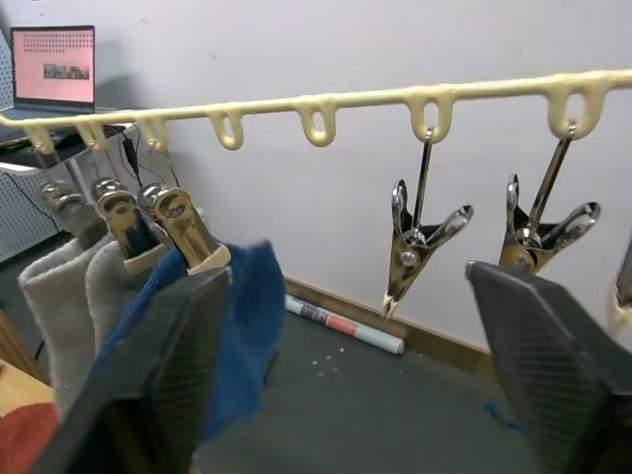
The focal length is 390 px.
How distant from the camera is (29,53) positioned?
3.676 ft

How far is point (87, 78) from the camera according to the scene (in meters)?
1.056

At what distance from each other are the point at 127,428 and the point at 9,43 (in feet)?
5.703

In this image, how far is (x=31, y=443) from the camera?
0.958ft

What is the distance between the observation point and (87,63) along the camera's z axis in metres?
1.049

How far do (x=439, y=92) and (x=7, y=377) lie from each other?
0.423 metres

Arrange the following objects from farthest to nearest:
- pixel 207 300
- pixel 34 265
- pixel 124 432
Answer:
pixel 34 265 > pixel 207 300 > pixel 124 432

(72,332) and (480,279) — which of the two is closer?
(480,279)

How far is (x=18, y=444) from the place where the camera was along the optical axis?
0.956ft

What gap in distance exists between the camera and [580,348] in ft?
0.212

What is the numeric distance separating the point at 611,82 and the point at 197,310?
0.143 meters

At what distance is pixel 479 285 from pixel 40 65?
141.0 cm

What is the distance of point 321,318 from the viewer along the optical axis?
3.931 feet

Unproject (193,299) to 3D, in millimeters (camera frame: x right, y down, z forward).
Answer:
(-25, 13, 79)

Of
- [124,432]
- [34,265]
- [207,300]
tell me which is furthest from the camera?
[34,265]

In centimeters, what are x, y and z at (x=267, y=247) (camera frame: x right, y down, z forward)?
(-2.8, 0.8, 22.3)

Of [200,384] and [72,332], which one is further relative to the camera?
[72,332]

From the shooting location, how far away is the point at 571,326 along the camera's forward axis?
68 mm

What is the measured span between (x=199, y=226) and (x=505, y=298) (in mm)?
133

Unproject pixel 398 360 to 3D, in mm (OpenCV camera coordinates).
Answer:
(241, 373, 1126)

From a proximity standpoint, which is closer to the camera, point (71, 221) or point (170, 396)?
point (170, 396)

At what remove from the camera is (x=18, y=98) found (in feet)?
3.808

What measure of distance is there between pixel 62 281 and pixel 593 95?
243 millimetres
